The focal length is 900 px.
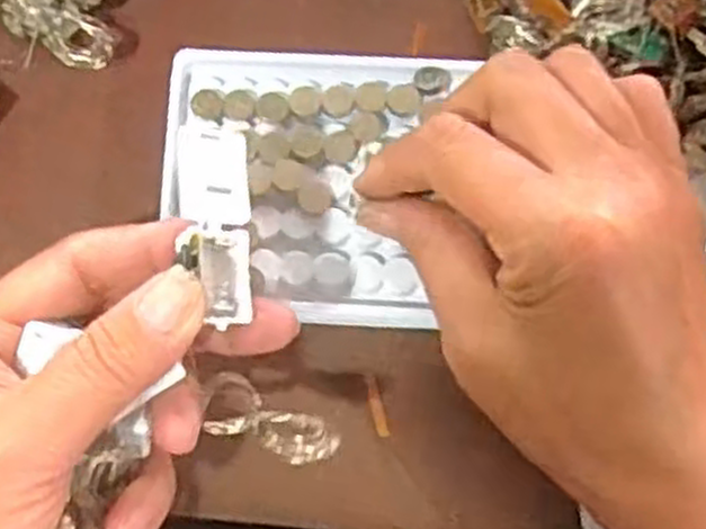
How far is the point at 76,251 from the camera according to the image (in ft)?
0.815

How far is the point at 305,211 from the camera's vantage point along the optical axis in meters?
0.311

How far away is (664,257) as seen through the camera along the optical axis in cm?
25.1

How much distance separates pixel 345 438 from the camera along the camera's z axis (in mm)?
317

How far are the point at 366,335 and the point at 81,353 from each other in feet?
0.406

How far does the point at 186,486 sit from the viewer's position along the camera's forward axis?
305 millimetres

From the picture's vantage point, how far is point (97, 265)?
9.85 inches

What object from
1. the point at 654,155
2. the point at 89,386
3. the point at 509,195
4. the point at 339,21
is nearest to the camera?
the point at 89,386

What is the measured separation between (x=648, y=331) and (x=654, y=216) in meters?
0.030

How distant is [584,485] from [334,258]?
0.343 feet

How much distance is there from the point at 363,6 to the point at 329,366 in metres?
0.144

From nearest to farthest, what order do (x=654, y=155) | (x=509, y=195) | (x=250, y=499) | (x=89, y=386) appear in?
(x=89, y=386), (x=509, y=195), (x=654, y=155), (x=250, y=499)

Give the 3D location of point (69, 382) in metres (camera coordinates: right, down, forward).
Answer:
(-0.072, 0.030, 0.222)

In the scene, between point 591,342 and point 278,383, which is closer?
point 591,342

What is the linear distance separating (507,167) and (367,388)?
10.8 centimetres

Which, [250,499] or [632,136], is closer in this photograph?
[632,136]

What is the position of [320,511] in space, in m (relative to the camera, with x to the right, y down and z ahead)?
(-0.012, 0.084, 0.311)

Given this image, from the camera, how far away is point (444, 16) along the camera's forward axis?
0.360m

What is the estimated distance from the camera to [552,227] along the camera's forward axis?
24.1 cm

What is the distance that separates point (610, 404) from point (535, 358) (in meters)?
0.022

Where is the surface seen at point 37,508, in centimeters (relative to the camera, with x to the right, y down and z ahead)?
(-7.9, 6.1, 21.9)

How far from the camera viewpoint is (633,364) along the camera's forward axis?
24.8 centimetres

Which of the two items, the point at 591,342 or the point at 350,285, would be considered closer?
the point at 591,342
